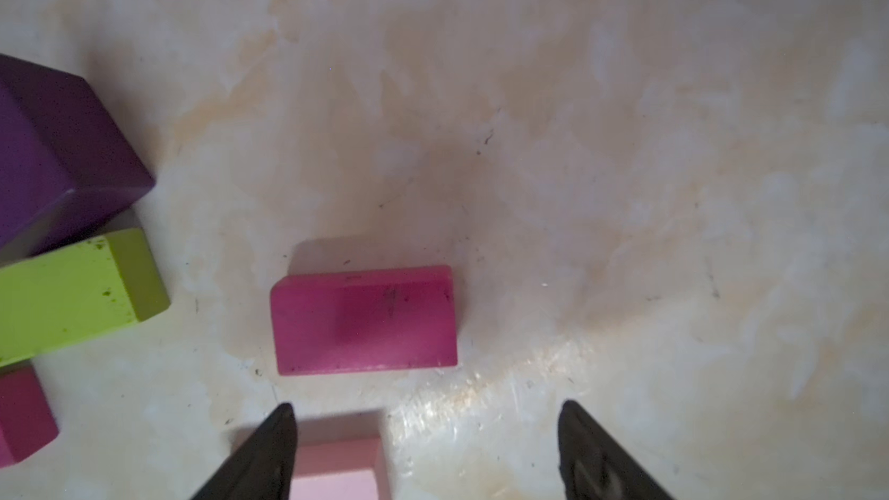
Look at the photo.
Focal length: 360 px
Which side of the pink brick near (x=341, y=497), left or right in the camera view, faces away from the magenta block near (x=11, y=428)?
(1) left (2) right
2
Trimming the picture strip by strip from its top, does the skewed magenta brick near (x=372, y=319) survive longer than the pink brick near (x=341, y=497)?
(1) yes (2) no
2
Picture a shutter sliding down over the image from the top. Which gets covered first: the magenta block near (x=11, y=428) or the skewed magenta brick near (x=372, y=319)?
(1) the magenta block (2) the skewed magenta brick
2
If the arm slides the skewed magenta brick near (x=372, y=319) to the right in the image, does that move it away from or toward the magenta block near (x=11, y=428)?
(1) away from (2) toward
1
